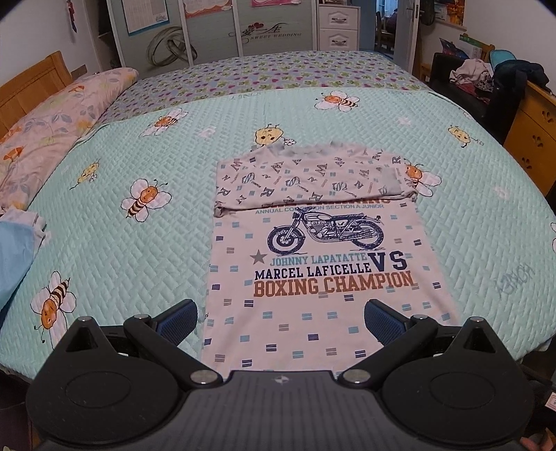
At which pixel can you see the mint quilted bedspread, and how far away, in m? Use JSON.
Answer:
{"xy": [139, 243], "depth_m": 0.441}

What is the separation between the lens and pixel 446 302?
12.85 inches

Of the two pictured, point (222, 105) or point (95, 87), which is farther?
point (95, 87)

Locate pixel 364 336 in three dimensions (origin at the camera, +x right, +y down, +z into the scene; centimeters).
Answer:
(10.8, 12.5, 31.2)

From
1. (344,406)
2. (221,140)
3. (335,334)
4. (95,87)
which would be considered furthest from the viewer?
(95,87)

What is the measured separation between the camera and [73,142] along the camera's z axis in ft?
2.60

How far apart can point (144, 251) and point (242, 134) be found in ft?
1.32

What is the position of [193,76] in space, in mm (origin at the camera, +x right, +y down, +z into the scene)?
(-465, -867, 1121)

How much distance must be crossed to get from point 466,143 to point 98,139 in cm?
127.2

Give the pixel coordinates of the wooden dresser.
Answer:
[532,132]

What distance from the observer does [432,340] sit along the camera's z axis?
0.08m

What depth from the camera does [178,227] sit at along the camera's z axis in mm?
456

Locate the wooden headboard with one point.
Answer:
(31,87)

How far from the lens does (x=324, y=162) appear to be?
1.747ft

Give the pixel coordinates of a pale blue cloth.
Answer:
(14, 257)

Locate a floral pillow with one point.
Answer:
[52, 132]

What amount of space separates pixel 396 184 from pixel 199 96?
848 mm

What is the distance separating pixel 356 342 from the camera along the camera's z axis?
30.8 cm

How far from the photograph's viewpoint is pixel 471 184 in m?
0.48

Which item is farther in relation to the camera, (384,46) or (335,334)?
(384,46)

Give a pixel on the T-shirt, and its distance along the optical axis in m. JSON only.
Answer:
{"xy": [313, 278], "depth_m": 0.374}

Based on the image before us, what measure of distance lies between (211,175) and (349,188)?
0.29 m

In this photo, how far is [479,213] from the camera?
0.43m
